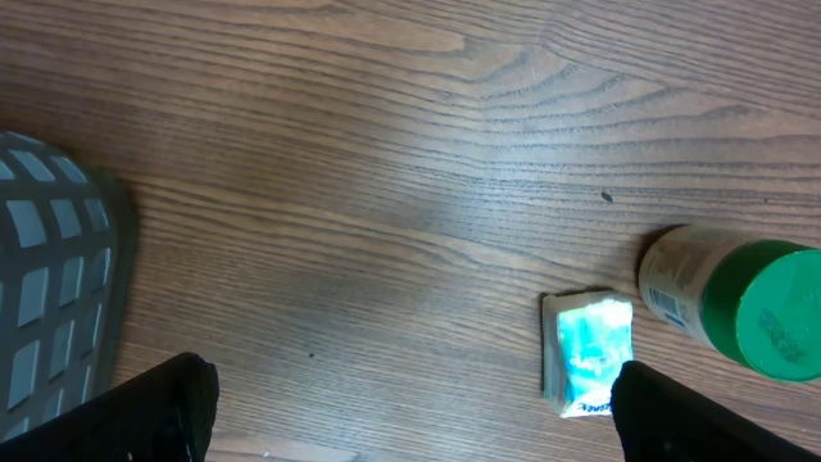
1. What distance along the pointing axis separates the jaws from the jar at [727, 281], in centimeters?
9.9 cm
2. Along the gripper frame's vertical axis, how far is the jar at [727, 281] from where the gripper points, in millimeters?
Down: 38 mm
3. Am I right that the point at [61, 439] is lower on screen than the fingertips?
Yes
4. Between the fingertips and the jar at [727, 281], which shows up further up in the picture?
The jar at [727, 281]
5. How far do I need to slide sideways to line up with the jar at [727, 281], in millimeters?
Right: 154 mm
